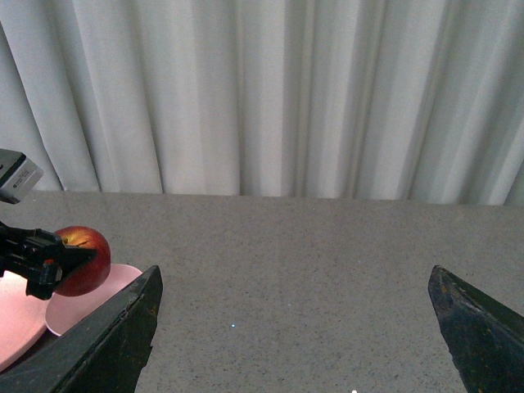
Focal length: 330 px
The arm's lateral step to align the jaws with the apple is twenty-one centimetres left.
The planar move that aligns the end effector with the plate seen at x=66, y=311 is twenty-six centimetres left and twenty-six centimetres down.
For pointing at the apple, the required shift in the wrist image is down.
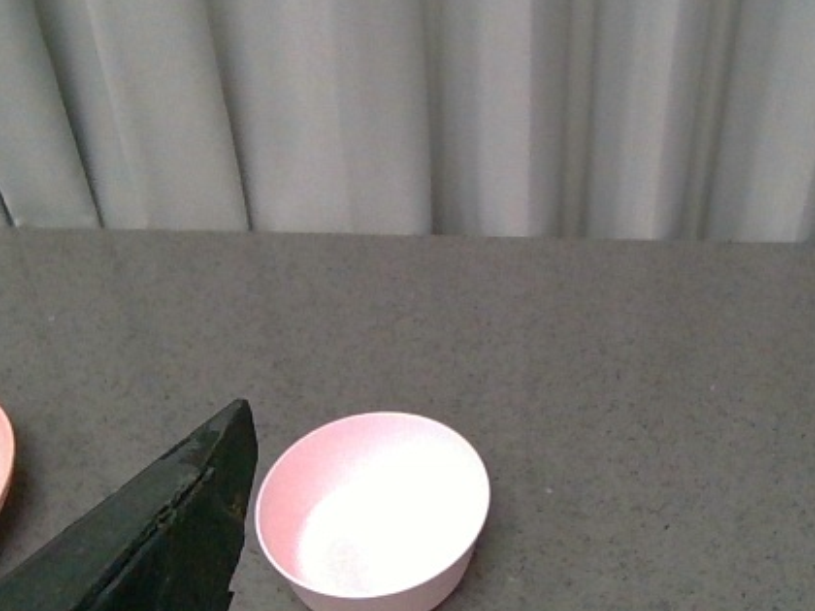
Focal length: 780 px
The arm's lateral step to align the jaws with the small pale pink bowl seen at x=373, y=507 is eight centimetres left.
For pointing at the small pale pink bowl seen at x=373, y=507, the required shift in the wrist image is down.
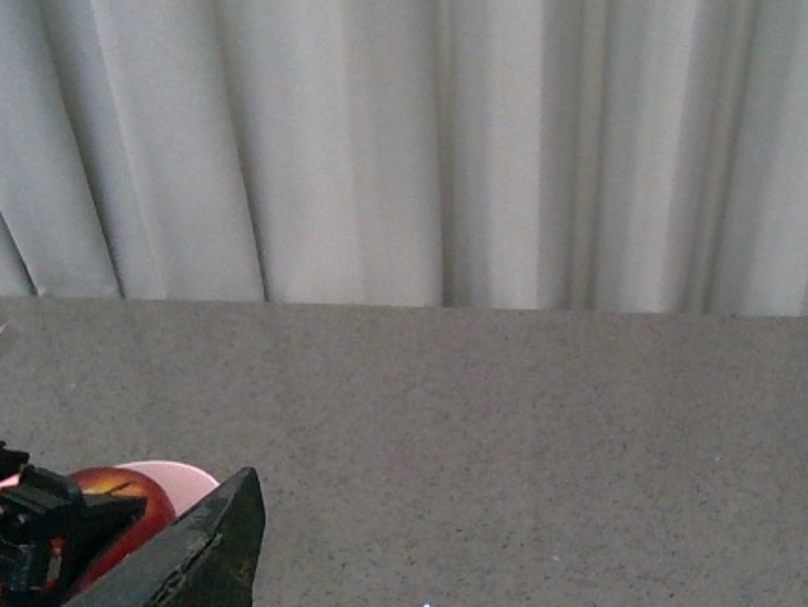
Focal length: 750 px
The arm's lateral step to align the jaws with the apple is twenty-two centimetres left.
